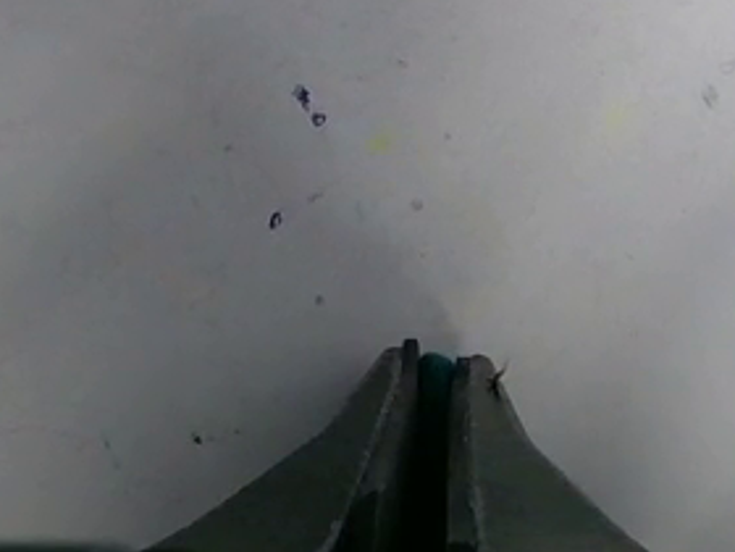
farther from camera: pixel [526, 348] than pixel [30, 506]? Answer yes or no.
yes
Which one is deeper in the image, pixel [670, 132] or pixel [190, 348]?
pixel [670, 132]
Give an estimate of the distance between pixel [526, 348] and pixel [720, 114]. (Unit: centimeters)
5.5 cm
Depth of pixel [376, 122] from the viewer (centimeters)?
14.5 cm
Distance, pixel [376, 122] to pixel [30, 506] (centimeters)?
6.7 cm
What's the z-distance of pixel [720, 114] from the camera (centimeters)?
17.4 cm
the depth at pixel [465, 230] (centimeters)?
15.5 cm
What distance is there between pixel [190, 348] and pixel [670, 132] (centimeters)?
8.7 cm
